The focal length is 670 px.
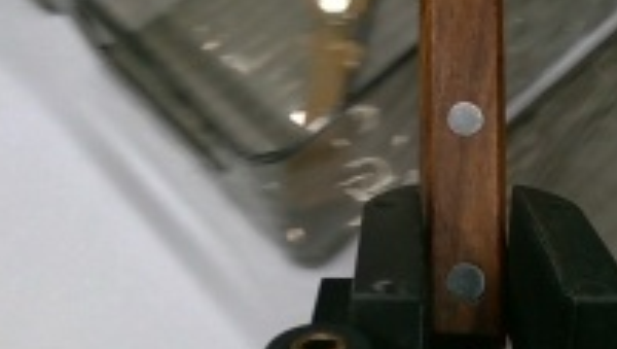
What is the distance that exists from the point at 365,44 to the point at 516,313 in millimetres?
220

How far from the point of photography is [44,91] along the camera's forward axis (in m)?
0.309

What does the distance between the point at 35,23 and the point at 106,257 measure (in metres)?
0.135

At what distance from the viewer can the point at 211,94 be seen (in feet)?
0.958

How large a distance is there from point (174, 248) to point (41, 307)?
5.0 cm

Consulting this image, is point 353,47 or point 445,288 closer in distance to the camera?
point 445,288

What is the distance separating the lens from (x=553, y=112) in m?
0.187

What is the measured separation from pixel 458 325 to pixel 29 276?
21.3 cm

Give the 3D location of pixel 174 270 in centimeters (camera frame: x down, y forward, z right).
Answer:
(3.5, 25.1, -4.8)

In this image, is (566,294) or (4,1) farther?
(4,1)

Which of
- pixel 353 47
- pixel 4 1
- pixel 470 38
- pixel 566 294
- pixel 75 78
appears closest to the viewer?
pixel 566 294

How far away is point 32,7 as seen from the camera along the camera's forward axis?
0.337 meters

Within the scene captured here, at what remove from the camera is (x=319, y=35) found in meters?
0.296

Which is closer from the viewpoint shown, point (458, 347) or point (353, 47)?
point (458, 347)

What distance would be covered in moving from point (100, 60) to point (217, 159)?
11.2cm

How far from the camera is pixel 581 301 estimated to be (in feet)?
0.221

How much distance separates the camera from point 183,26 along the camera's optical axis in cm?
31.5

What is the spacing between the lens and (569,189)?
0.238 meters

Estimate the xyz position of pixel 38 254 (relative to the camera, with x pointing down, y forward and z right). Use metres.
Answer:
(0.030, 0.265, -0.100)

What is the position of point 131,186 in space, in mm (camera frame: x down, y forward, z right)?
(5, 274, -68)

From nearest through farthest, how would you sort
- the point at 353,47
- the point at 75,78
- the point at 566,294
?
the point at 566,294
the point at 353,47
the point at 75,78

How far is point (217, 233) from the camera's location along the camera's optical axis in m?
0.256
